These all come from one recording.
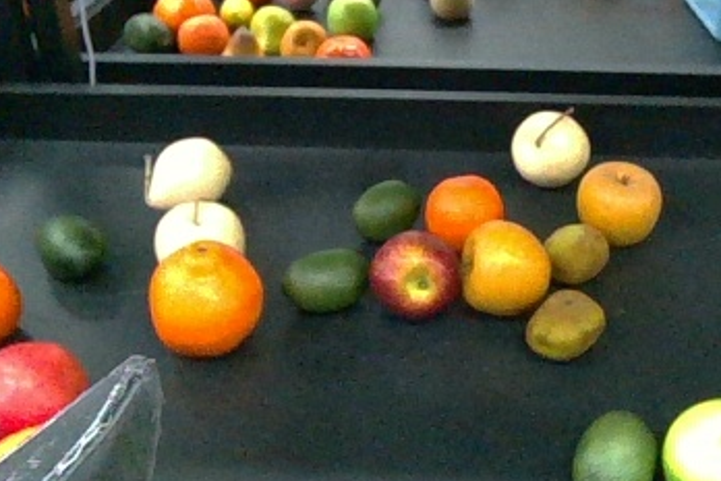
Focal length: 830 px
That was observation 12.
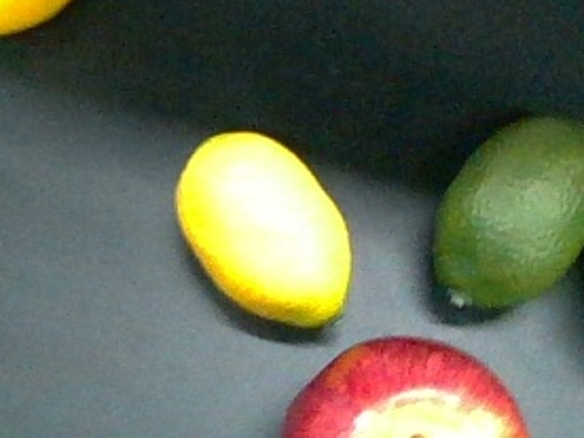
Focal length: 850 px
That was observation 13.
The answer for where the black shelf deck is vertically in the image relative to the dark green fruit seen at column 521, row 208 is up.
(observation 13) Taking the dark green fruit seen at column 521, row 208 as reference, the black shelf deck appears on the left side in the photo.
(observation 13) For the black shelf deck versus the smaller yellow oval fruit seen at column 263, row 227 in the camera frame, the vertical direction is up.
